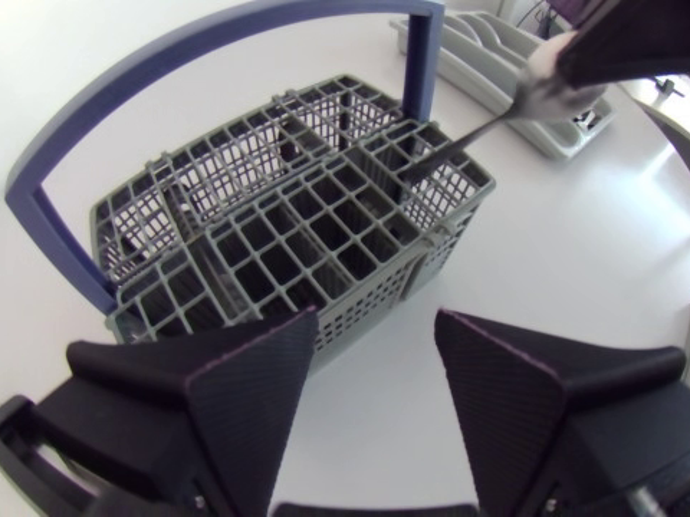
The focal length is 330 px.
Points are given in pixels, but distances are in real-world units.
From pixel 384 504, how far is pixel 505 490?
187 millimetres

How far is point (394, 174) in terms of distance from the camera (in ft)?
0.572

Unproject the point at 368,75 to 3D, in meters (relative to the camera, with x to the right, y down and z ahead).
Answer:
(0.031, -0.272, 0.429)

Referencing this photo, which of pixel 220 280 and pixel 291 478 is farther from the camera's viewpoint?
pixel 291 478

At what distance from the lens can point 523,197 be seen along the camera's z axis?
0.323 metres

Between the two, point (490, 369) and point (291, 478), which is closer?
point (490, 369)

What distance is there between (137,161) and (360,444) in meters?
0.398

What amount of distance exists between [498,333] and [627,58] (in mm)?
86

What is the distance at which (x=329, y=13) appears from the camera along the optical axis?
98mm

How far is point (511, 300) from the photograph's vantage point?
0.266m

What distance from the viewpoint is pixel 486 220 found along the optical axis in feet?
1.006

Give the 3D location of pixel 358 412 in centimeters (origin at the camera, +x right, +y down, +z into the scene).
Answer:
(0.8, 11.5, 22.4)

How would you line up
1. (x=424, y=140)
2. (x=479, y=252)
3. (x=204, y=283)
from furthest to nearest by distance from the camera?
(x=479, y=252) → (x=424, y=140) → (x=204, y=283)

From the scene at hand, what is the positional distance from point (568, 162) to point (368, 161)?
0.347m

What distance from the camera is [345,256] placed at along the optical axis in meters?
0.160

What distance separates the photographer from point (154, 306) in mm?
138

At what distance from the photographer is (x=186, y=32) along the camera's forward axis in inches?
2.97

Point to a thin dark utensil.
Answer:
[473, 129]
